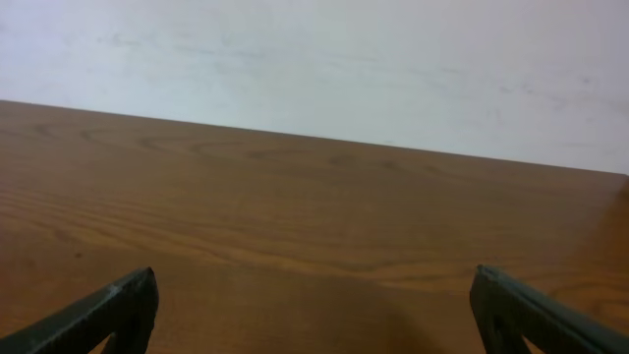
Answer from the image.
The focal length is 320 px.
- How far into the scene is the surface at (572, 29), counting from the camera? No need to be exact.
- 50 cm
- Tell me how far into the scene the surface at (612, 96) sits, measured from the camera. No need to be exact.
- 54 cm
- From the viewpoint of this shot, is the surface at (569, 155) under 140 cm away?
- yep
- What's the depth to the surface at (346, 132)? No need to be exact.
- 61 cm
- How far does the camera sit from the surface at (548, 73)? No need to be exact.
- 54 cm
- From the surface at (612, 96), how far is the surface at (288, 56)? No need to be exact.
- 56 cm
